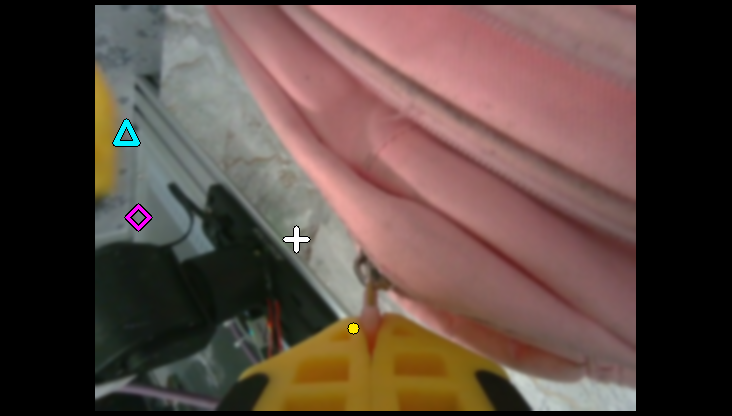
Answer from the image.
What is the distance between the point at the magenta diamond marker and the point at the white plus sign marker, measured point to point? 40.1 cm
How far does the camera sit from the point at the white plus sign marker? 28.5 cm
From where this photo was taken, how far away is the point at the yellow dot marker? 8.3 cm
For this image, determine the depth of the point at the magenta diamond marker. 53.8 cm
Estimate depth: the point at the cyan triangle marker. 46.4 cm
